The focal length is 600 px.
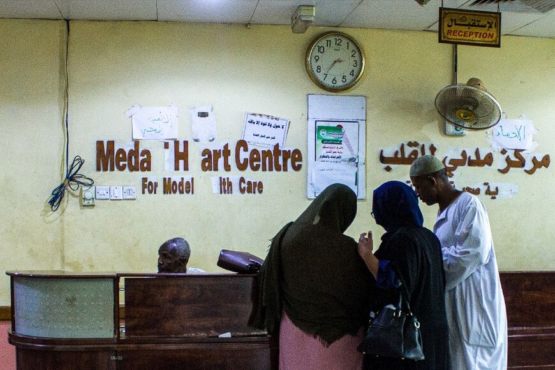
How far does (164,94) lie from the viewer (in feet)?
16.0

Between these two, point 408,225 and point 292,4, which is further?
point 292,4

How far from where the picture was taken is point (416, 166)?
2859 mm

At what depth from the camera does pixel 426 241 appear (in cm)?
246

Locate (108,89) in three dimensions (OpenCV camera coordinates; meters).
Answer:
(-1.35, -0.77, 4.82)

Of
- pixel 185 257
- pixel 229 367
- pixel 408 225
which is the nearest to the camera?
pixel 408 225

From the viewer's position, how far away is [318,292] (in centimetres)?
261

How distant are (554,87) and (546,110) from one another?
0.23 meters

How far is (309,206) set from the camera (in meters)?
2.79

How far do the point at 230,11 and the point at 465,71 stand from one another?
2.13 meters

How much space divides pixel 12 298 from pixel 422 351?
212 cm

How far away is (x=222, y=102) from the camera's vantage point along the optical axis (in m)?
4.93

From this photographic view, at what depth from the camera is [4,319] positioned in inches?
182

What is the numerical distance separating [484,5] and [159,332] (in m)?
3.31

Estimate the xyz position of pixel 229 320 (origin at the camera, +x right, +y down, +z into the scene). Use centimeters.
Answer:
(-24, 68, 302)

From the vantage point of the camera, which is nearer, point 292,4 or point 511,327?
point 511,327

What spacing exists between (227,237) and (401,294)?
2681mm

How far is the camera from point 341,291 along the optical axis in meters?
2.58

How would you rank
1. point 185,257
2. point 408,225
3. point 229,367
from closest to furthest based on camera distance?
point 408,225, point 229,367, point 185,257

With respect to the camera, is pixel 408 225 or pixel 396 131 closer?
pixel 408 225

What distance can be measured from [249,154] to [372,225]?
120 cm

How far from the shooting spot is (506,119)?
5324mm

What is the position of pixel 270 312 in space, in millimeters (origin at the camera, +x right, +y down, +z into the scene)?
(-35, 601, 2836)
